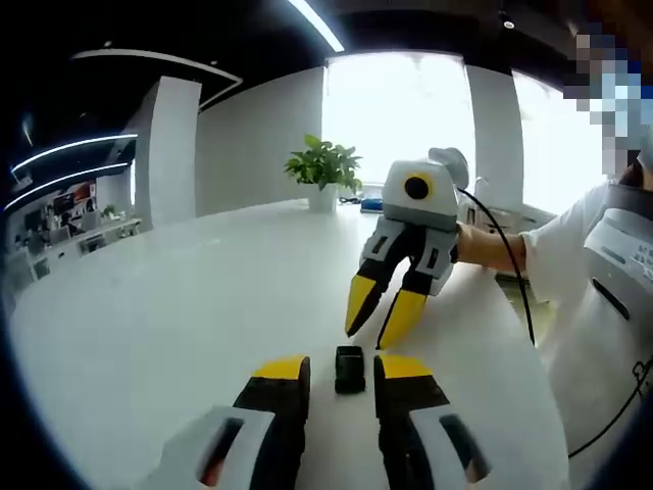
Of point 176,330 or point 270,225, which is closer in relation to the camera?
point 176,330

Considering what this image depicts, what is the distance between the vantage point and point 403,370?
3.34 inches

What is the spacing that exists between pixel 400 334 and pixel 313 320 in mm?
88

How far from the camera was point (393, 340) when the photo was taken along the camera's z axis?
0.453 ft

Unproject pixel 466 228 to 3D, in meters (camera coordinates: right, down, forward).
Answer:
(0.168, -0.036, 0.239)

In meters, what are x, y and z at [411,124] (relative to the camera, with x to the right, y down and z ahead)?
(0.825, -1.430, 1.915)

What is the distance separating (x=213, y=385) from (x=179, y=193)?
2992 millimetres

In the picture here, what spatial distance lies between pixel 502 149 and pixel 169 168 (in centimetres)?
386.1

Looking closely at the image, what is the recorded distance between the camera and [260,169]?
102.55 inches

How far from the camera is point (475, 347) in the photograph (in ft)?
0.485

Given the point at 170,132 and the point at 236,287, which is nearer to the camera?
the point at 236,287

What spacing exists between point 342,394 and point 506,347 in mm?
155

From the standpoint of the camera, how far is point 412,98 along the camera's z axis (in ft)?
5.896

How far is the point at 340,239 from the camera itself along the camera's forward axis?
48.4 centimetres

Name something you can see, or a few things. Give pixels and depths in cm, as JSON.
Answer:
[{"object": "small black plastic buckle", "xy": [350, 369], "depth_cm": 12.1}, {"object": "potted plant", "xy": [324, 166], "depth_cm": 91.3}, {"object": "white table", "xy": [184, 306], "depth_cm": 19.6}]

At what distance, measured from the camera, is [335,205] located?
3.317 ft

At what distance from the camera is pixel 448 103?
165.9 centimetres

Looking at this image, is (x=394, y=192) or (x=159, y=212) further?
(x=159, y=212)
